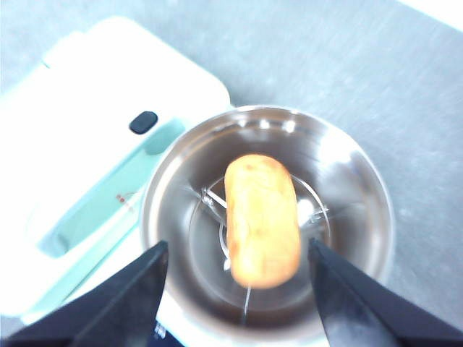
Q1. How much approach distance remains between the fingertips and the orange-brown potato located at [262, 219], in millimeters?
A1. 76

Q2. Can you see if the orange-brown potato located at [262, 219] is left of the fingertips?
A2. No

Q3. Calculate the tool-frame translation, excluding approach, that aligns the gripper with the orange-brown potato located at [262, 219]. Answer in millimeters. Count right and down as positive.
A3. (15, 30)

